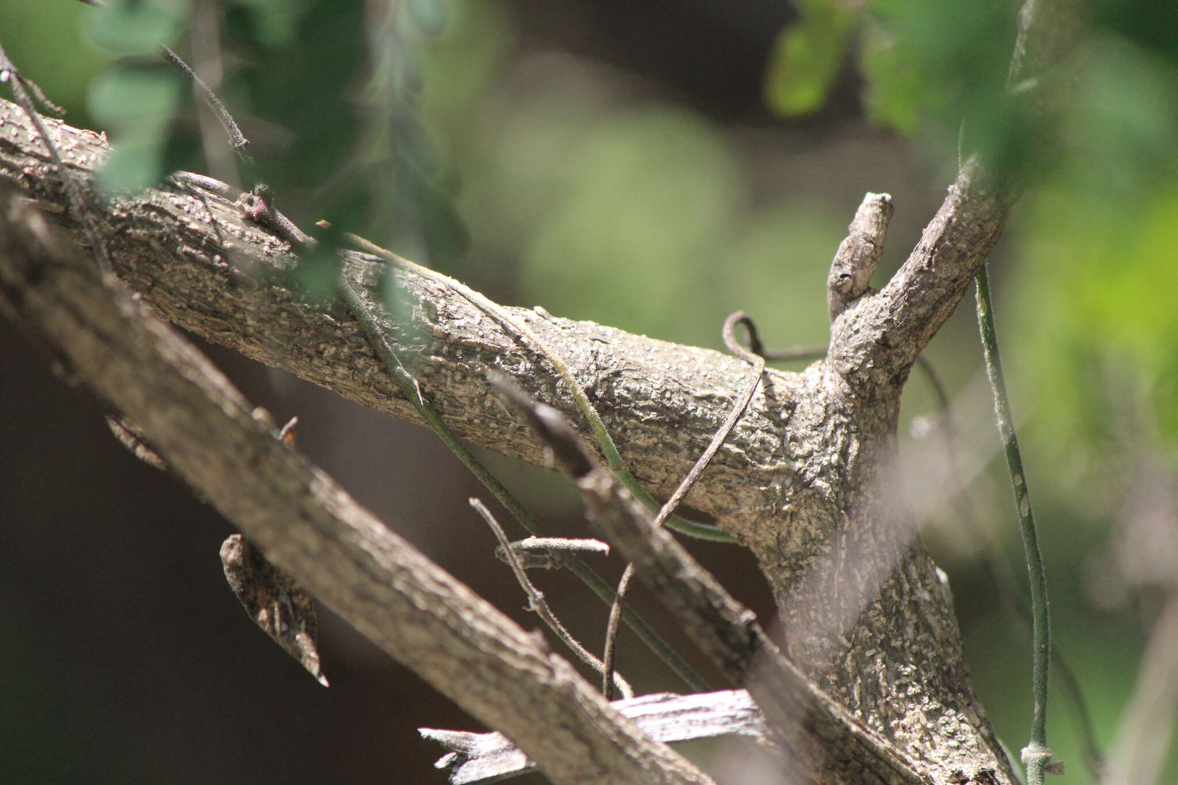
- please estimate depth for the thin stem at (505, 493)
Give it in centimeters. Return JSON.
- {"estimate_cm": 44.2}
- please estimate depth for the wood splinter at (859, 253)
Give it in centimeters. Return JSON.
- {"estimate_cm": 45.8}
- please estimate depth for the spot at pixel (891, 667)
Give it in centimeters. Return JSON.
- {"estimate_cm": 43.4}
- please estimate depth for the spot at pixel (388, 205)
Give it in centimeters. Return JSON.
- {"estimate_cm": 30.9}
- please estimate depth for the spot at pixel (1135, 312)
Give it in centimeters. Return JSON.
- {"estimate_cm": 36.6}
- please estimate depth for the spot at pixel (264, 286)
Give it in centimeters. Return JSON.
- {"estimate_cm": 42.0}
- What distance separates the thin stem at (505, 493) from the wood splinter at (859, 253), in centimeters? Return JSON.
- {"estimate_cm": 15.4}
- Q: distance between the spot at pixel (264, 286) and the spot at pixel (1135, 312), in centimeters? Return JSON.
- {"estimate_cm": 27.2}
